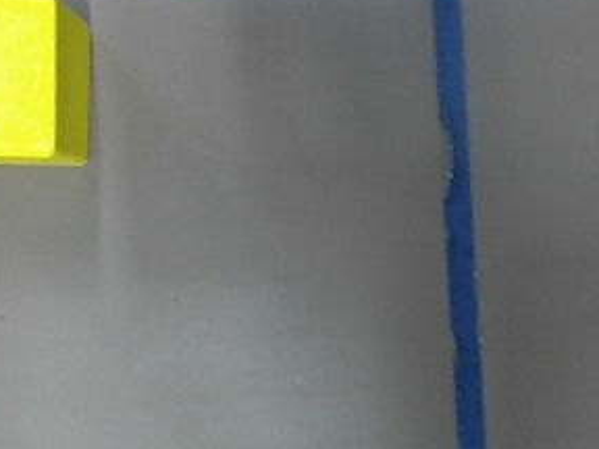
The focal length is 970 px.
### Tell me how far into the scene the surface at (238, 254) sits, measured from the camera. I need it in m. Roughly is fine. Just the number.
0.35

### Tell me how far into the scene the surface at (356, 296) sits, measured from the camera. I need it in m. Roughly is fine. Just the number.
0.35

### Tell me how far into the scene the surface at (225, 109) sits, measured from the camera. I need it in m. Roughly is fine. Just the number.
0.35

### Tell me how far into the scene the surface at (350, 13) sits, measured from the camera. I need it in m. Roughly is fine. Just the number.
0.34

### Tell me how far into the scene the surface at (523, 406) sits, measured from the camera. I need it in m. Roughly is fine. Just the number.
0.35

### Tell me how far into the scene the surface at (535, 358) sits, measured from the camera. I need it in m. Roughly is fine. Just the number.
0.35

